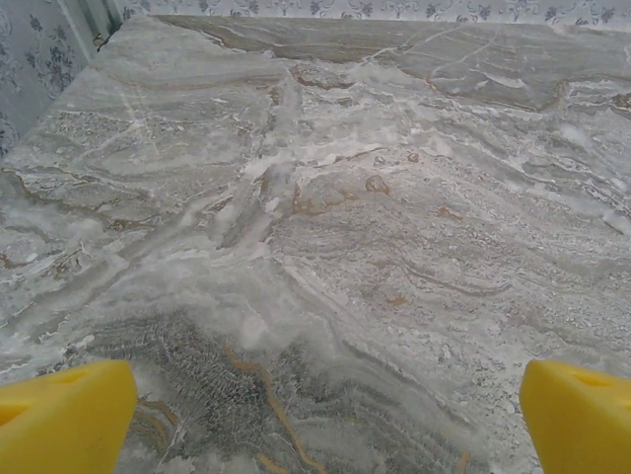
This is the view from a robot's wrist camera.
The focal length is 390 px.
What's the depth to the spot at [248, 376]? Give it in cm. Digits only. -> 15.8
From this vantage point, how far off is the spot at [575, 113]? Give it in cm. Digits only. -> 26.7
How far does the camera sit from the spot at [120, 236]? Give it in cm. Digits only. -> 20.4
Measure the straight-line distance from the spot at [501, 351] to the spot at [205, 413]. Give it in cm. Digits only. -> 12.4
In this image, which is closer: the spot at [237, 451] or the spot at [501, 351]? -> spot at [237, 451]
